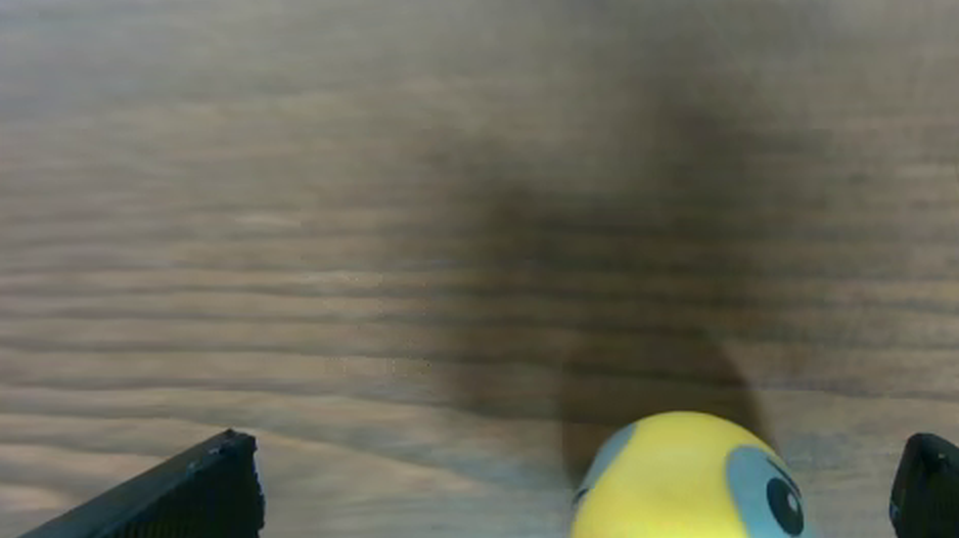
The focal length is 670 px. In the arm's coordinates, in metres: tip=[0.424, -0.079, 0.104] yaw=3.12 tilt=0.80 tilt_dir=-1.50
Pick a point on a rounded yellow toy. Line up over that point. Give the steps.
Rounded yellow toy: at (692, 530)
Where the gripper would land: (587, 472)
Error right in the picture ≈ 0.022 m
Error up in the picture ≈ -0.012 m
Picture right, in the arm's axes = (cos(yaw), sin(yaw)) = (cos(3.12), sin(3.12)) = (-1.000, 0.022)
Picture up, in the arm's axes = (-sin(yaw), cos(yaw)) = (-0.022, -1.000)
Move = error right · picture right + error up · picture up = 0.022 · (-1.000, 0.022) + (-0.012) · (-0.022, -1.000) = (-0.022, 0.012) m
Target = tip + move = (0.424, -0.079) + (-0.022, 0.012) = (0.402, -0.067) m
Distance to move = √((-0.022)² + 0.012²) = 0.025 m
Lined up already (within 0.02 m)? 0.025 ≥ 0.02, so no
